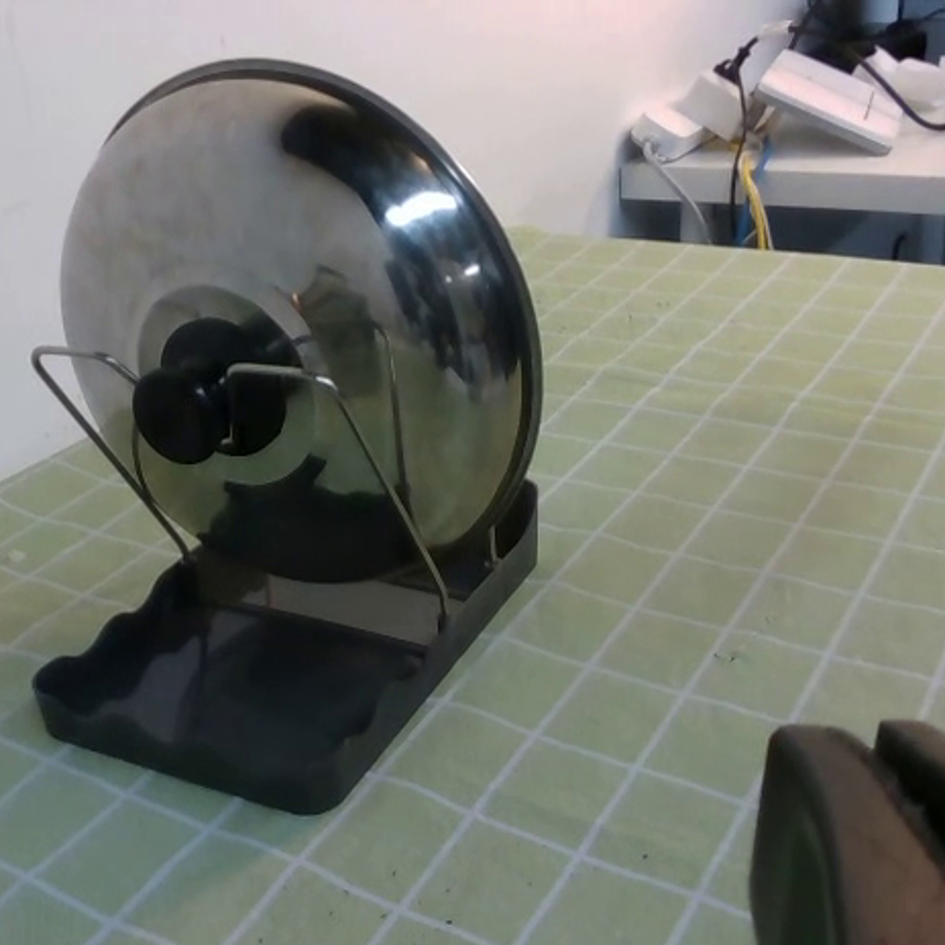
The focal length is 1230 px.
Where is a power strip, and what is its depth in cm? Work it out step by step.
Pixel: (785, 92)
Opposite edges: (768, 69), (898, 132)
Span in pixels = √((898 - 768)² + (132 - 69)²) = 144 px
Real span ≈ 14.6 cm
Depth = focal length × real span / span in pixels = 1230 × 14.6 / 144 = 124.7 cm
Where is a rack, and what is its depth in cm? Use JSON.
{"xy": [237, 683], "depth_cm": 51.3}
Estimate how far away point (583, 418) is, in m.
0.731
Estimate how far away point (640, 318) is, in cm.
87.1
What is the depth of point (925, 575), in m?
0.542
